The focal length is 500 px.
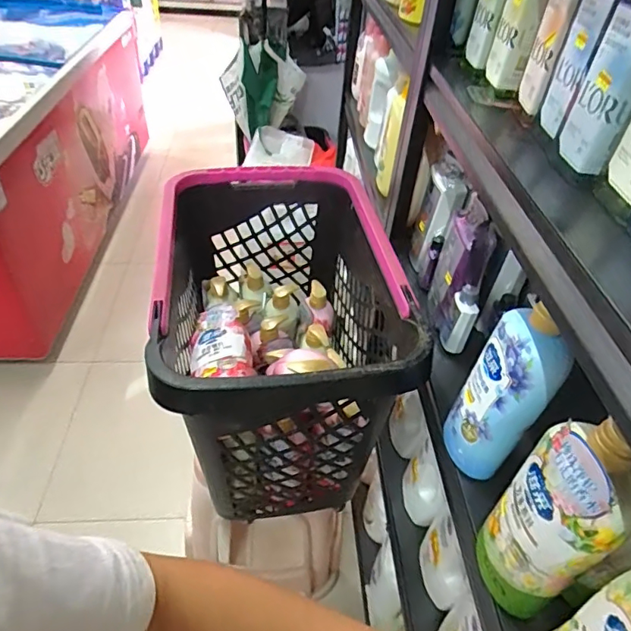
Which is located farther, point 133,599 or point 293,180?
point 293,180

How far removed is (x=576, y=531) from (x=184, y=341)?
23.29 inches

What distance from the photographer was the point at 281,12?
84.66 inches

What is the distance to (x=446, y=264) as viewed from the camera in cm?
78.6

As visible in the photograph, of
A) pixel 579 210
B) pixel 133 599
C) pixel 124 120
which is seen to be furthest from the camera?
pixel 124 120

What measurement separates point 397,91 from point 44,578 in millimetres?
1114

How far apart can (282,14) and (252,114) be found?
484 millimetres

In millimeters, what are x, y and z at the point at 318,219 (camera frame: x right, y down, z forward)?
(6, -206, 1080)

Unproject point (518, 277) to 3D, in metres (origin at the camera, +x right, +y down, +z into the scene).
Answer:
(0.291, -0.054, 0.723)

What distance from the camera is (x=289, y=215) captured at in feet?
3.491

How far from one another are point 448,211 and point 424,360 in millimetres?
299

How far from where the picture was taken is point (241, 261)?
1.105 metres

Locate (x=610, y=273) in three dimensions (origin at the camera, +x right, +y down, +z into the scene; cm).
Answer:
(26.2, -3.7, 44.6)

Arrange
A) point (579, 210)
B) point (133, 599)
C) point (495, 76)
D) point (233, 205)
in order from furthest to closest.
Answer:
point (233, 205) > point (495, 76) > point (579, 210) > point (133, 599)

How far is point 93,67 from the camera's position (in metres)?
2.367

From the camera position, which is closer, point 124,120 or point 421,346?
point 421,346

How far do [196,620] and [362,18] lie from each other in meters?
1.680

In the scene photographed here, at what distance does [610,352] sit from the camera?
0.353m

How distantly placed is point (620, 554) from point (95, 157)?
7.701 feet

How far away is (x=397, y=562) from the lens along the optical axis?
940 mm

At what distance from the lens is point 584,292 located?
1.239ft

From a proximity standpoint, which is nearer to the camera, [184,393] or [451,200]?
[184,393]

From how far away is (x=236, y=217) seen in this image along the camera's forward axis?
1.040 metres
